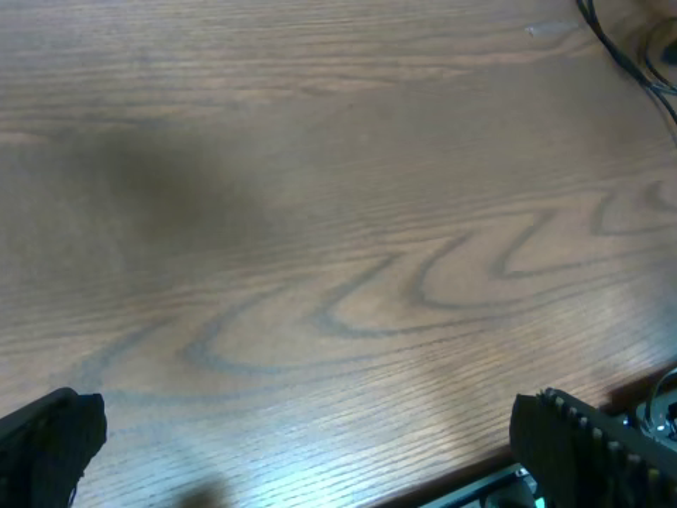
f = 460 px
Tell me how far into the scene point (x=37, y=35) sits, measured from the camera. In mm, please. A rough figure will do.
412
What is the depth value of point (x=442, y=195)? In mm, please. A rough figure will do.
480
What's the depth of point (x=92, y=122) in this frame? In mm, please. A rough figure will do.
404
